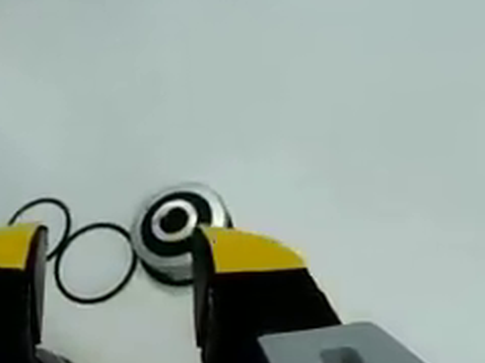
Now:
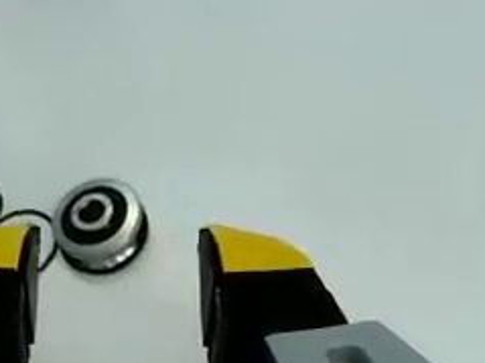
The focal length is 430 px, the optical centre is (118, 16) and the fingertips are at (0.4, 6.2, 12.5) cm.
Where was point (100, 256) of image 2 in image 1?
[183, 267]
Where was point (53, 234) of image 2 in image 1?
[131, 246]
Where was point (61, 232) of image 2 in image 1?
[142, 244]
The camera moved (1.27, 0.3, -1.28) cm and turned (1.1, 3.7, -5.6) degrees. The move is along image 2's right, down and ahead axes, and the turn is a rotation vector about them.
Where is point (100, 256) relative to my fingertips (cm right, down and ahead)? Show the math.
Same point in image 1: (183, 267)
Lens distortion: too large to triangulate
Estimated depth: about 16.1 cm
Right of the camera: about -0.8 cm
Down from the camera: about 10.1 cm
Offset = (right, down, depth) - fingertips = (-0.8, 10.1, 16.1) - (0.4, 6.2, 12.5) = (-1.2, 3.9, 3.6) cm
Would closing now pinch that exact spot? no
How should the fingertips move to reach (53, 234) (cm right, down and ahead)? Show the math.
Same point in image 1: (131, 246)
Lens distortion: noticeable, but triangulation still works here
Without the rotation = (131, 246) rotated by (-1.1, -3.7, 5.6) degrees = (80, 256)
Disparity in x = 80 - 53 = 27 px
Pixels from centre = 80 - 118 = -38 px
Depth = (focal length * move right - pixels from centre * move ahead) / disparity = (430 * 1.27 - (-38) * (-1.28)) / 27 = (546.1 - 48.64) / 27 = 497.46 / 27 = 18.4 cm
Right of the camera: about -3.1 cm
Down from the camera: about 10.3 cm
Offset = (right, down, depth) - fingertips = (-3.1, 10.3, 18.4) - (0.4, 6.2, 12.5) = (-3.5, 4.1, 5.9) cm
Would closing now pinch that exact spot? no
